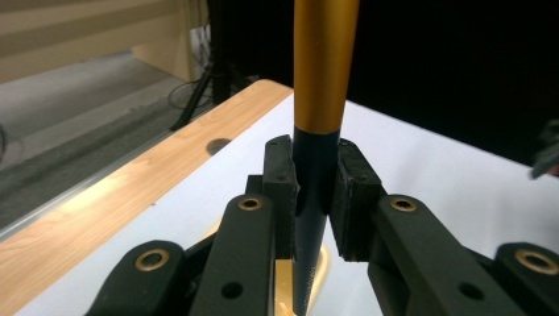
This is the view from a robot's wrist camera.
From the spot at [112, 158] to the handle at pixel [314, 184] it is 1.499 meters.
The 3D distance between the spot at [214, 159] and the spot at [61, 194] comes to 1.127 meters.
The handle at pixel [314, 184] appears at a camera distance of 0.091 meters.
